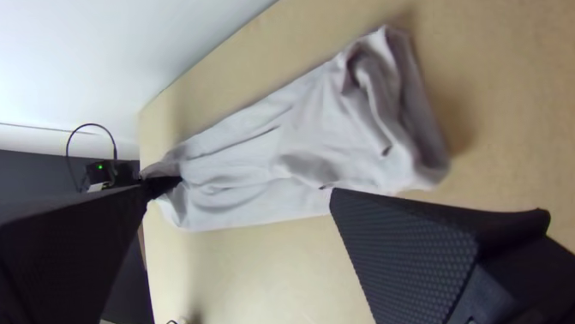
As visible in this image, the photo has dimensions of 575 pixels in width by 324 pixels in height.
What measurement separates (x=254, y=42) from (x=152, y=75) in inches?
13.23

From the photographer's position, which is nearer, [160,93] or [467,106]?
[467,106]

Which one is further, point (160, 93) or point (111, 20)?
point (160, 93)

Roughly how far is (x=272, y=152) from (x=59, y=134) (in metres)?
1.078

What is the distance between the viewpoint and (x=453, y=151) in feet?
0.890

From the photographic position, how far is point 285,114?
1.406ft

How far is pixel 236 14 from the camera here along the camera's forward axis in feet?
1.647

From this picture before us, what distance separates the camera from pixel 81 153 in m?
1.415

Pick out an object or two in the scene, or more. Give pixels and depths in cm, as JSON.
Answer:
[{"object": "t-shirt", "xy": [310, 134], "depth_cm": 38.5}]

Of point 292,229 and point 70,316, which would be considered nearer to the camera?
point 70,316

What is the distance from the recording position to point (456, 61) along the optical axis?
262mm

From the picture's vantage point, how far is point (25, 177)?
1.214 metres

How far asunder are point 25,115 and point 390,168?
1115 millimetres

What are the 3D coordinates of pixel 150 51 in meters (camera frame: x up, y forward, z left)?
(0.238, 0.556, 0.295)

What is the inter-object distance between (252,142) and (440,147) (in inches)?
11.73

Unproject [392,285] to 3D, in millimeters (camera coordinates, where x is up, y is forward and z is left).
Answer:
(-35, 75, -31)

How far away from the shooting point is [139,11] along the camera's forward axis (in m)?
0.424

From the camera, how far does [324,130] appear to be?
0.365 metres
